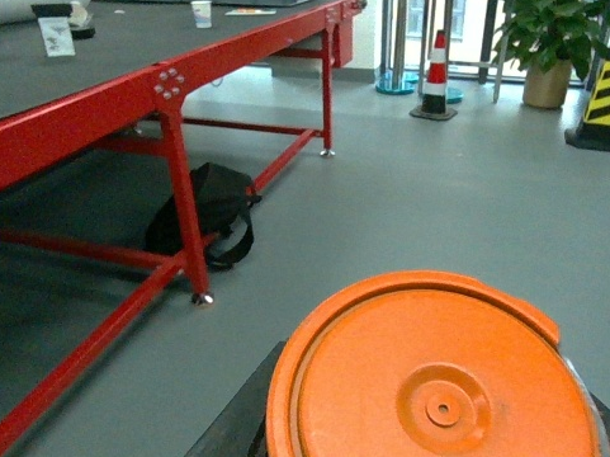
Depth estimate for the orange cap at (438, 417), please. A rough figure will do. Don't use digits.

six centimetres

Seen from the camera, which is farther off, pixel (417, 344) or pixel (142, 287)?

pixel (142, 287)

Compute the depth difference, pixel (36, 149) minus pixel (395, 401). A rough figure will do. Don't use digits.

ninety-seven centimetres

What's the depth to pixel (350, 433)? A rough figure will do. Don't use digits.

six centimetres

